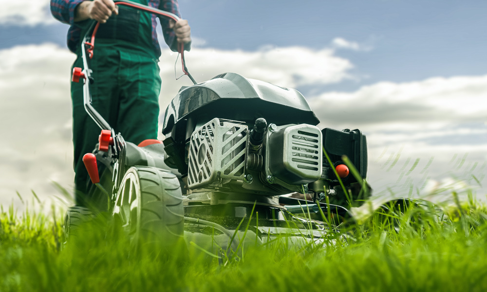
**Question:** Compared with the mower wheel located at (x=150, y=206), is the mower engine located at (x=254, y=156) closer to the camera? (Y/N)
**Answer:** N

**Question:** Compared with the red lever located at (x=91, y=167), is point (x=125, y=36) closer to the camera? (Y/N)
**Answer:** N

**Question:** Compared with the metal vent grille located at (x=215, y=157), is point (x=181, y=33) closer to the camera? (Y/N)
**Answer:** N

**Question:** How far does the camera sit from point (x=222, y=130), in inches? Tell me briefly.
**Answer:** Point (x=222, y=130) appears at a camera distance of 52.6in.

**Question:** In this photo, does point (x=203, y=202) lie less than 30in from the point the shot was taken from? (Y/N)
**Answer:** N

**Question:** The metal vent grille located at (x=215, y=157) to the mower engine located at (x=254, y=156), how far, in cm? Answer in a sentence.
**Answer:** The direct distance between the metal vent grille located at (x=215, y=157) and the mower engine located at (x=254, y=156) works out to 10.9cm.

